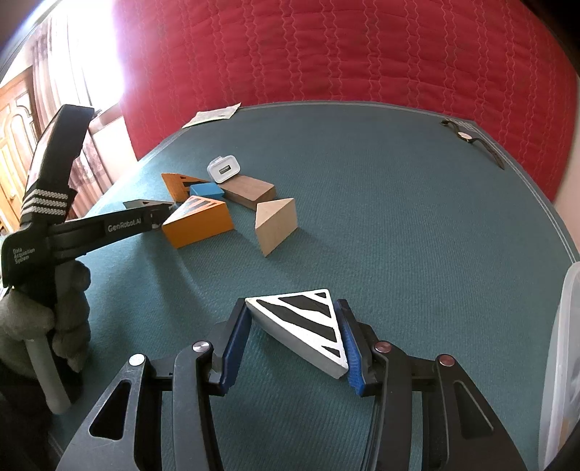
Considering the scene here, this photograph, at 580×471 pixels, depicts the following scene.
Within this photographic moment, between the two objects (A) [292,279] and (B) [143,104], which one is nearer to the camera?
(A) [292,279]

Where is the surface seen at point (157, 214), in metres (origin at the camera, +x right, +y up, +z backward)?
(-0.112, 0.026, -0.165)

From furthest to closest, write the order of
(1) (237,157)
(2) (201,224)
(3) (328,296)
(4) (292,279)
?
(1) (237,157)
(2) (201,224)
(4) (292,279)
(3) (328,296)

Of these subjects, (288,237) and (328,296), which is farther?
(288,237)

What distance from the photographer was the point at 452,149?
0.847 ft

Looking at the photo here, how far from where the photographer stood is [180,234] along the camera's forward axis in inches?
6.73

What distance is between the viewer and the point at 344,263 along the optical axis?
0.151 meters

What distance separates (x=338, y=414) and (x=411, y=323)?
2.65 inches

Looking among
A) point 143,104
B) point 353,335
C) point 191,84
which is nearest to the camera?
point 353,335

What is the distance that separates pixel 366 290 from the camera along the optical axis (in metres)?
0.134

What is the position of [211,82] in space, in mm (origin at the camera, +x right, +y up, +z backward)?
(-229, 472, -493)

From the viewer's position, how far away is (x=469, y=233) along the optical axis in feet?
0.498

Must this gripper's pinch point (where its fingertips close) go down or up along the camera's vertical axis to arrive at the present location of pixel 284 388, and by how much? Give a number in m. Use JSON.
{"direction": "down", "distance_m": 0.039}

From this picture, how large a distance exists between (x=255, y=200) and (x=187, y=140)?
12.66 inches

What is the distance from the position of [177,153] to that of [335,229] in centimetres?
33.8

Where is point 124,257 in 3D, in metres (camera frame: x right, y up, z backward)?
(-0.170, -0.013, -0.184)

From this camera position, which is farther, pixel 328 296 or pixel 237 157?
pixel 237 157

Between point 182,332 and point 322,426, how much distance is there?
10.3 cm

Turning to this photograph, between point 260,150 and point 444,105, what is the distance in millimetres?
493

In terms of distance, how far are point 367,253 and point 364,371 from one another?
0.101 m

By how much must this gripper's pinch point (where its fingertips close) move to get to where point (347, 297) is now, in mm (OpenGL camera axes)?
(35, 4, -4)

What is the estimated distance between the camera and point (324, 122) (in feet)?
1.137

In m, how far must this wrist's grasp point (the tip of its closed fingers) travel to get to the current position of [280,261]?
0.039

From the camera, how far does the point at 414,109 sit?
1.336 feet

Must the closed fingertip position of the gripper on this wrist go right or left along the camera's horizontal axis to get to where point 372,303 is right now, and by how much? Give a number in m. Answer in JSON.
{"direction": "right", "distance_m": 0.049}

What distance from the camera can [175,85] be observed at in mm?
507

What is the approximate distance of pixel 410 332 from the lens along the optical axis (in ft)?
0.364
